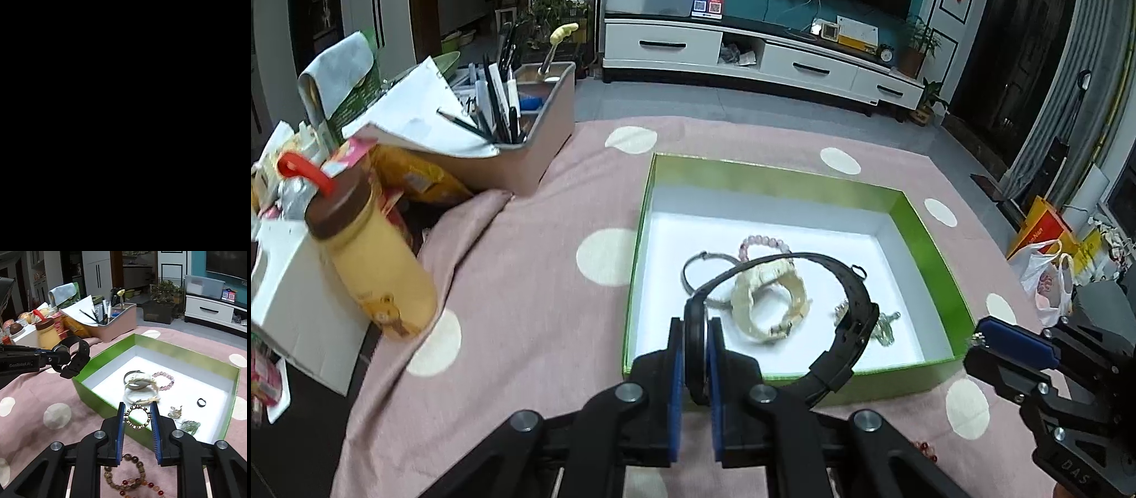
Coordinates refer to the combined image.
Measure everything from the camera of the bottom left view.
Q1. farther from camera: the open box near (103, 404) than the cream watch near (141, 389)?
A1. nope

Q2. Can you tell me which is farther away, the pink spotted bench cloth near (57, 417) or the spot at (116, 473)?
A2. The pink spotted bench cloth near (57, 417), I'd say.

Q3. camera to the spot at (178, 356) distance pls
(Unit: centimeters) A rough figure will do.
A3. It's roughly 32 cm from the lens.

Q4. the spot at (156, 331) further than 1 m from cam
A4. nope

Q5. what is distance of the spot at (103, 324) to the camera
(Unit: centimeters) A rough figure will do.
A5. The depth is 50 cm.

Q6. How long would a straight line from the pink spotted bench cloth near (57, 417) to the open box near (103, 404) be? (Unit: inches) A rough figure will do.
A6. Looks like 5 in.

